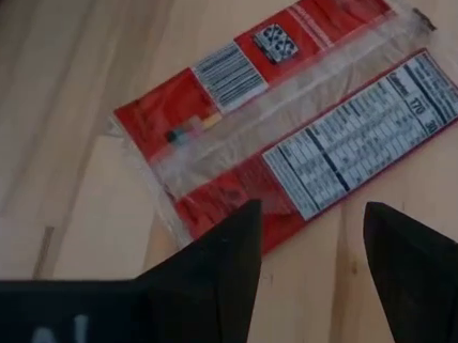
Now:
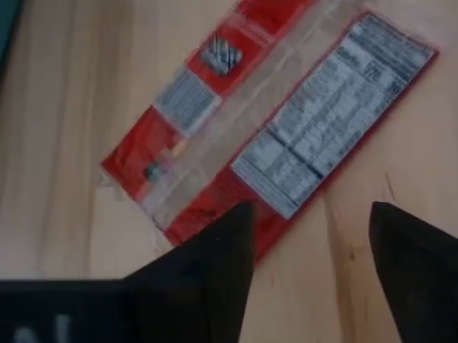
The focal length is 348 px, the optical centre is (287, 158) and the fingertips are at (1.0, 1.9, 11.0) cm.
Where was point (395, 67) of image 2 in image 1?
[438, 108]
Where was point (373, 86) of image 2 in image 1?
[415, 118]
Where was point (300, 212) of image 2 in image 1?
[318, 216]
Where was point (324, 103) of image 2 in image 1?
[367, 120]
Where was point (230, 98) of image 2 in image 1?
[277, 87]
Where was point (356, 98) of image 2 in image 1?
[397, 126]
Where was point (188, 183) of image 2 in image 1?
[214, 158]
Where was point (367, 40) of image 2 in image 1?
[420, 74]
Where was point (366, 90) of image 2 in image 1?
[408, 120]
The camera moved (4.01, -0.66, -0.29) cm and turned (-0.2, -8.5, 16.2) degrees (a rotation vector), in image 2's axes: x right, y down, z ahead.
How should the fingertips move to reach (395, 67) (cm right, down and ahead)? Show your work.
Match in image 1: (438, 108)
Lens distortion: small
Without the rotation = (438, 108) rotated by (0.2, 8.5, -16.2) degrees = (481, 52)
Shift in x = 481 - 395 = 86 px
Pixels from centre = 481 - 287 = 194 px
Depth = (focal length × move right - pixels from centre × move ahead) / shift = (348 × 4.01 - 194 × (-0.29)) / 86 = (1395.48 - (-56.26)) / 86 = 1451.74 / 86 = 16.9 cm
Right of the camera = (x - centre x) × depth / focal length = (395 - 287) × 16.9 / 348 = 5.2 cm
Down from the camera = (y - centre y) × depth / focal length = (67 - 158) × 16.9 / 348 = -4.4 cm
Offset = (right, down, depth) - fingertips = (5.2, -4.4, 16.9) - (1.0, 1.9, 11.0) = (4.2, -6.3, 5.9) cm
Would the fingertips close on that exact spot? no
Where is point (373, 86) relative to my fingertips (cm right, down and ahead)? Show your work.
Match in image 1: (415, 118)
Lens distortion: small
Without the rotation = (415, 118) rotated by (0.2, 8.5, -16.2) degrees = (459, 70)
Shift in x = 459 - 373 = 86 px
Pixels from centre = 459 - 287 = 172 px
Depth = (focal length × move right - pixels from centre × move ahead) / shift = (348 × 4.01 - 172 × (-0.29)) / 86 = (1395.48 - (-49.88)) / 86 = 1445.36 / 86 = 16.8 cm
Right of the camera = (x - centre x) × depth / focal length = (373 - 287) × 16.8 / 348 = 4.2 cm
Down from the camera = (y - centre y) × depth / focal length = (86 - 158) × 16.8 / 348 = -3.5 cm
Offset = (right, down, depth) - fingertips = (4.2, -3.5, 16.8) - (1.0, 1.9, 11.0) = (3.2, -5.4, 5.8) cm
Would the fingertips close on that exact spot? no
